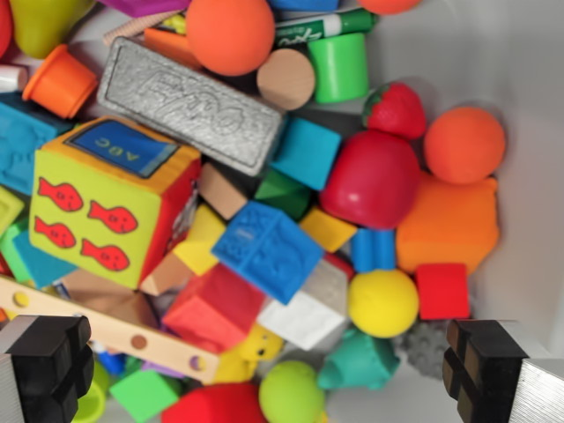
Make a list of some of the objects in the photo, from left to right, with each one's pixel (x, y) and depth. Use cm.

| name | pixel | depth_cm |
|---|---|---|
| blue block | [25, 126] | 31.7 |
| blue block | [43, 268] | 34.5 |
| wooden strip with holes | [148, 344] | 36.4 |
| red block | [217, 310] | 35.3 |
| orange ball | [227, 37] | 28.8 |
| gray felt eraser | [229, 126] | 31.4 |
| red block | [238, 403] | 40.6 |
| blue block | [262, 244] | 31.7 |
| green marker | [290, 33] | 33.9 |
| blue block | [307, 151] | 33.8 |
| green plastic cup | [340, 63] | 32.9 |
| blue block | [371, 250] | 37.6 |
| red plastic apple | [374, 181] | 32.8 |
| yellow ball | [383, 304] | 37.2 |
| toy strawberry | [395, 108] | 34.1 |
| red block | [442, 288] | 38.5 |
| orange block | [446, 223] | 36.8 |
| orange ball | [464, 144] | 34.0 |

